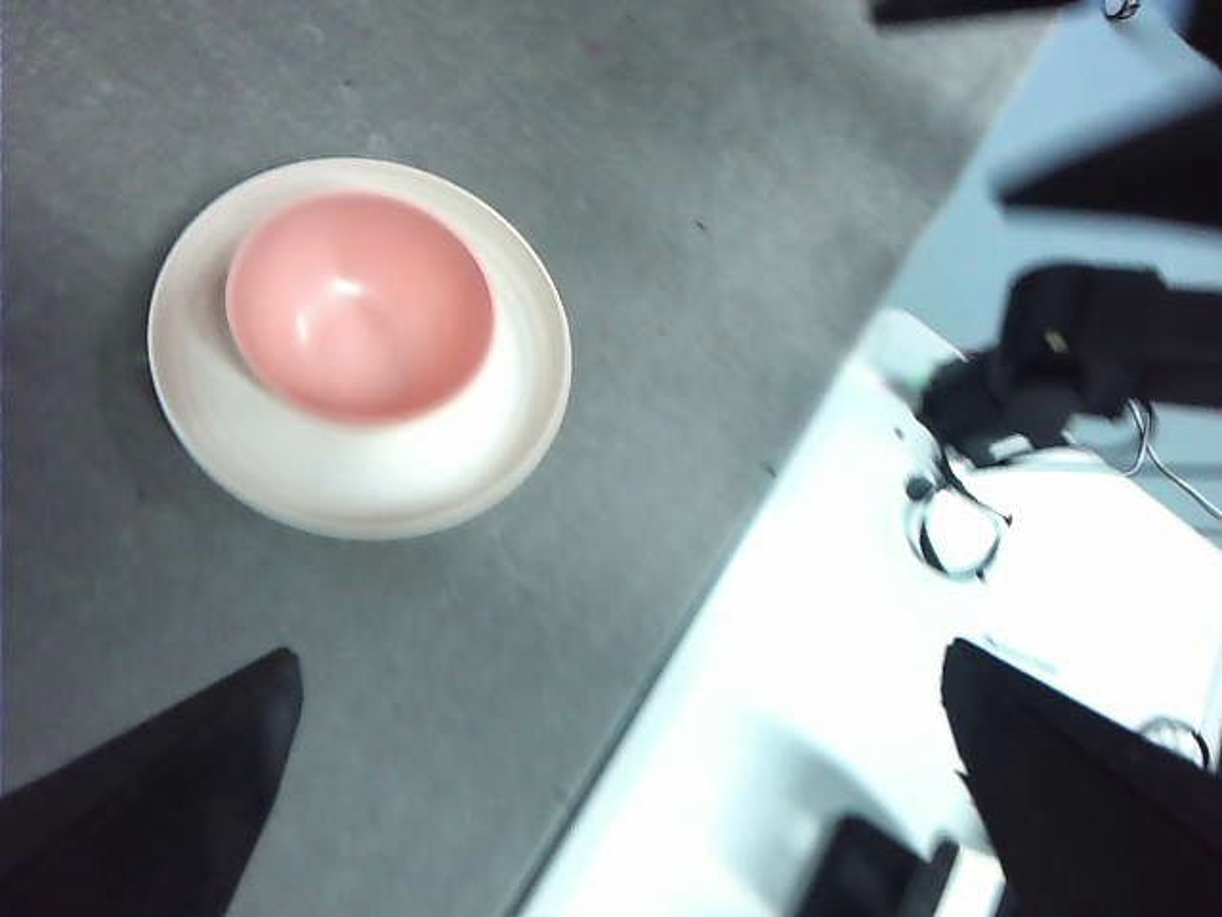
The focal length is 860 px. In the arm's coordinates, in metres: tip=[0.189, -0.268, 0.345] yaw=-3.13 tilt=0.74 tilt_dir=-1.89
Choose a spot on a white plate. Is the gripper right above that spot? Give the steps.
White plate: at (417, 476)
Going straight down, the gripper lands at: (438, 738)
Offset right in the picture ≈ -0.020 m
Offset up in the picture ≈ 0.128 m
Picture right, in the arm's axes = (cos(yaw), sin(yaw)) = (cos(-3.13), sin(-3.13)) = (-1.000, -0.012)
Picture up, in the arm's axes = (-sin(yaw), cos(yaw)) = (0.012, -1.000)
Move = offset right × picture right + offset up × picture up = -0.020 × (-1.000, -0.012) + 0.128 × (0.012, -1.000) = (0.022, -0.128) m
Goal = tip + move = (0.189, -0.268) + (0.022, -0.128) = (0.211, -0.396) m
Distance to move = √(0.022² + (-0.128)²) = 0.130 m
Lined up (within 0.02 m)? 0.130 ≥ 0.02, so no
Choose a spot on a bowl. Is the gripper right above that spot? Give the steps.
Bowl: at (358, 300)
Going straight down, the gripper lands at: (438, 738)
Offset right in the picture ≈ -0.057 m
Offset up in the picture ≈ 0.219 m
Picture right, in the arm's axes = (cos(yaw), sin(yaw)) = (cos(-3.13), sin(-3.13)) = (-1.000, -0.012)
Picture up, in the arm's axes = (-sin(yaw), cos(yaw)) = (0.012, -1.000)
Move = offset right × picture right + offset up × picture up = -0.057 × (-1.000, -0.012) + 0.219 × (0.012, -1.000) = (0.060, -0.218) m
Goal = tip + move = (0.189, -0.268) + (0.060, -0.218) = (0.249, -0.486) m
Distance to move = √(0.060² + (-0.218)²) = 0.226 m
Lined up (within 0.02 m)? 0.226 ≥ 0.02, so no
